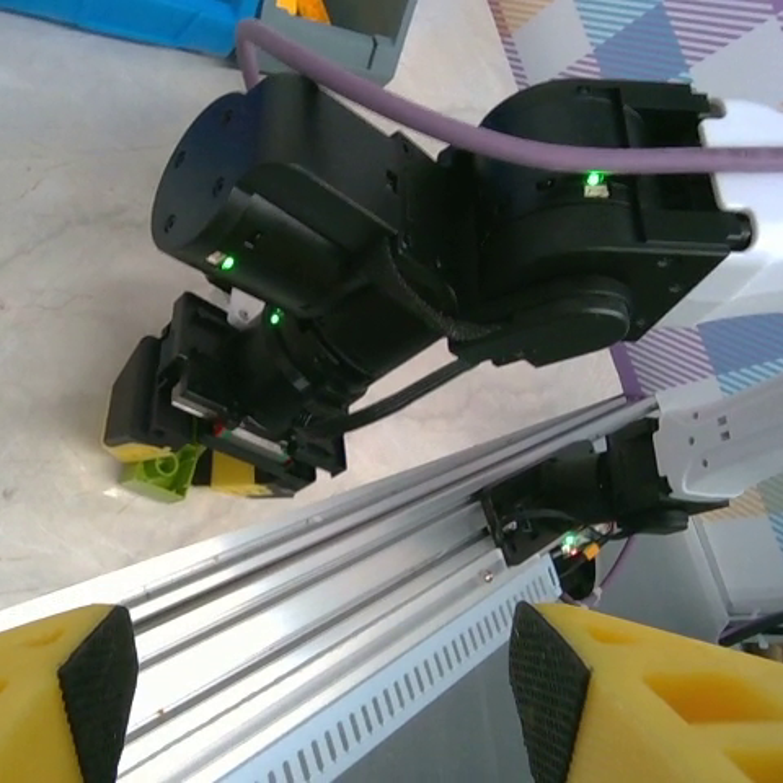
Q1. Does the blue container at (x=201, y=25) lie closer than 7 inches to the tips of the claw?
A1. No.

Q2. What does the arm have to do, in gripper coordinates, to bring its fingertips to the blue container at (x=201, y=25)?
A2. Left 3.0 inches, up 4.2 inches, forward 16.4 inches.

